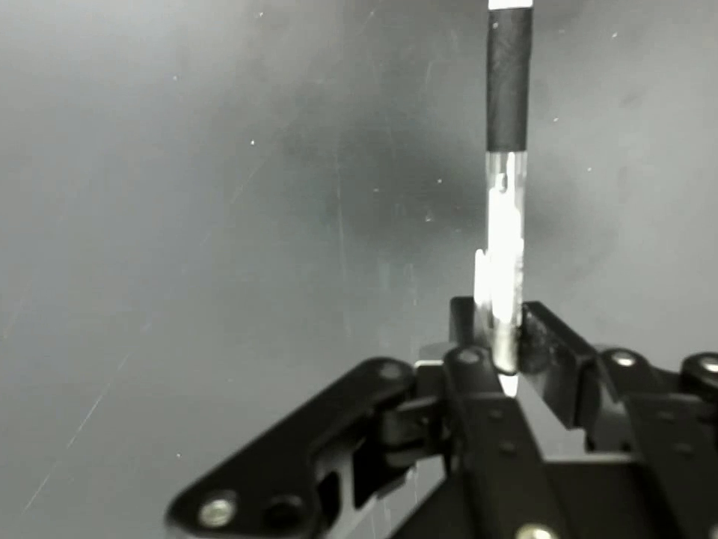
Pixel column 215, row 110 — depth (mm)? 260
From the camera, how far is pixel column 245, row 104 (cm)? 25.8
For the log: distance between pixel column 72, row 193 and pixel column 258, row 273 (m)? 0.098
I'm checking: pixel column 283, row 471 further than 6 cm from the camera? yep
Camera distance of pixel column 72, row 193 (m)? 0.284
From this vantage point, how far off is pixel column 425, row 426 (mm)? 120
